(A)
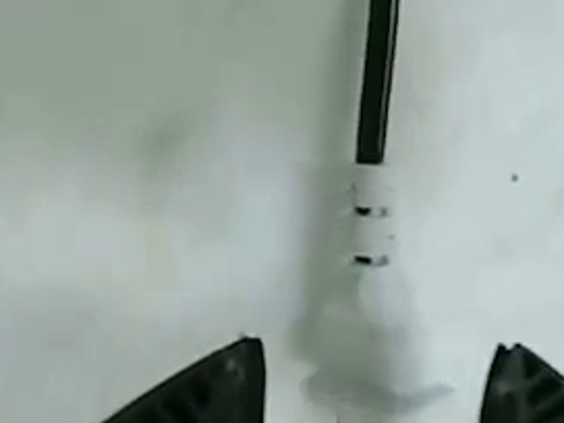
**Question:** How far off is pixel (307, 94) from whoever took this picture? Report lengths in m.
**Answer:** about 0.147 m

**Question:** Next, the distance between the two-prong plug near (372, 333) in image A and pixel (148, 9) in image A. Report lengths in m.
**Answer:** about 0.063 m

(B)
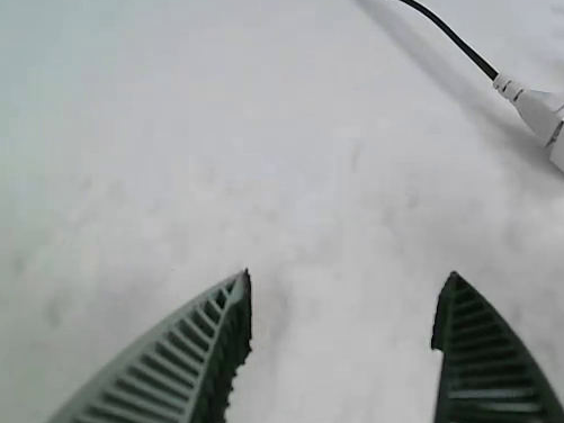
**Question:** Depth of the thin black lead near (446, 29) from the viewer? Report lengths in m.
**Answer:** about 0.264 m

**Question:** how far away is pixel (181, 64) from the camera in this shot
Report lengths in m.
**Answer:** about 0.274 m

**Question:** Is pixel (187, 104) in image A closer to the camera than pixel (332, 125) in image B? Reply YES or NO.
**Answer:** YES

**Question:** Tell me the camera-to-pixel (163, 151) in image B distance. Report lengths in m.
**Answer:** about 0.240 m

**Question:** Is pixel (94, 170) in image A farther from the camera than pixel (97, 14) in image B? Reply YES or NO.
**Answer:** NO

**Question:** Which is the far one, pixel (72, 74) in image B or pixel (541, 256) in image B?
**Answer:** pixel (72, 74) in image B

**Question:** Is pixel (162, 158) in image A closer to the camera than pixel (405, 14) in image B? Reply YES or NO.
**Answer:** YES

